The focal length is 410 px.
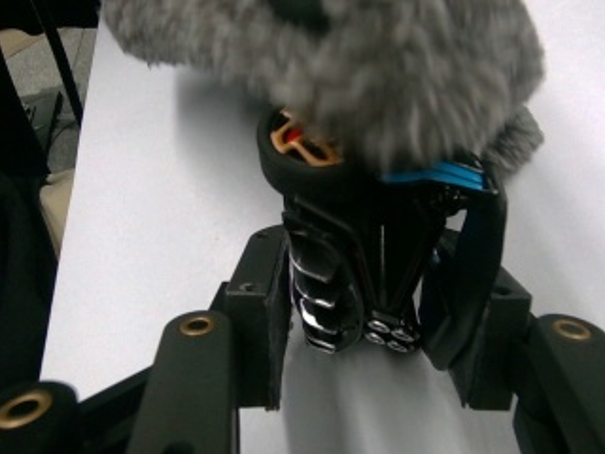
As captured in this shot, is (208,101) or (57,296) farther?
(208,101)

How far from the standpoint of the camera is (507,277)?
0.069 m

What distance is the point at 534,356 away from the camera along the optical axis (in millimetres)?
59

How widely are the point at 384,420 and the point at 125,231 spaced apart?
0.337ft

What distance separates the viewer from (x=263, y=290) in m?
0.068

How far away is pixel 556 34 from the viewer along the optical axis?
0.186 metres

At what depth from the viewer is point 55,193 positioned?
282 mm

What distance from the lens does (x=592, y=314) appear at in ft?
0.370

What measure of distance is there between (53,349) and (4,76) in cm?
35.5

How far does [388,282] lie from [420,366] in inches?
1.89

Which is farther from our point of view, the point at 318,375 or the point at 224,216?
the point at 224,216

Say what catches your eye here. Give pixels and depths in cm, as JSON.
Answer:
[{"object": "black headset", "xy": [371, 256], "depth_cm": 7.0}]

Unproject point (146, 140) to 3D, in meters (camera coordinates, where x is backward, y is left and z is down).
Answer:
(-0.169, 0.063, -0.035)

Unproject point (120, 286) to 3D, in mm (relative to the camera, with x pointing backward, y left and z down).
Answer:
(-132, 58, 19)

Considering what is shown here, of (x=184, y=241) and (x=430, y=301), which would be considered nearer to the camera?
(x=430, y=301)

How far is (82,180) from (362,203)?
0.133 meters

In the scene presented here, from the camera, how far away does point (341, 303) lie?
3.06 inches

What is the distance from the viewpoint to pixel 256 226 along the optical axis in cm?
14.0
